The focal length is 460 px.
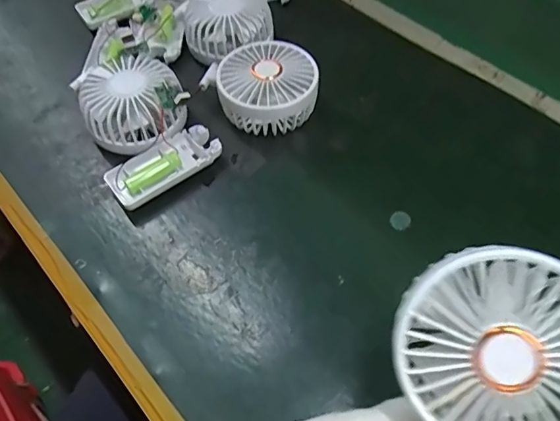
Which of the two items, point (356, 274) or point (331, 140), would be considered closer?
point (356, 274)

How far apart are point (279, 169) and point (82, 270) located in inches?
6.84

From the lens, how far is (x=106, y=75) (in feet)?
1.29

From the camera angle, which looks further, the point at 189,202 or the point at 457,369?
the point at 189,202

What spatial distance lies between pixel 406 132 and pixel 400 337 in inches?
10.14

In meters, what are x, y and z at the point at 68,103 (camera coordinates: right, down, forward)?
(-0.199, -0.101, 0.438)

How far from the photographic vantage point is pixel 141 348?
318 millimetres

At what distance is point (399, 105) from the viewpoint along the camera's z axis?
430 mm

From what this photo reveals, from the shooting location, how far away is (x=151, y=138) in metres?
0.40

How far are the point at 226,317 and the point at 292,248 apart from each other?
71 millimetres

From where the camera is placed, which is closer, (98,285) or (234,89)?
(98,285)

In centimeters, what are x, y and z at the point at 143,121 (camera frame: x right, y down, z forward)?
(-11.4, -7.4, 38.7)

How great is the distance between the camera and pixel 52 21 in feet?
1.78

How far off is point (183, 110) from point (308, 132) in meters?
0.11

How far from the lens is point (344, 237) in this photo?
1.180 feet

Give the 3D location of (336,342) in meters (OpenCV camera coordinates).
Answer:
(0.039, 0.092, 0.325)

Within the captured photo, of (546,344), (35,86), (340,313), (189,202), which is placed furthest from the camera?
(35,86)

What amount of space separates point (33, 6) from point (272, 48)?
1.083ft

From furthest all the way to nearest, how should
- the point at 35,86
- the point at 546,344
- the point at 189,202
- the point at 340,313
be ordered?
the point at 35,86, the point at 189,202, the point at 340,313, the point at 546,344

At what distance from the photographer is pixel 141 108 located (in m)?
0.39

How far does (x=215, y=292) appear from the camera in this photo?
13.32 inches

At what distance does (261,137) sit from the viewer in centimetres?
41.9

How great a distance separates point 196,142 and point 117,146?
66mm
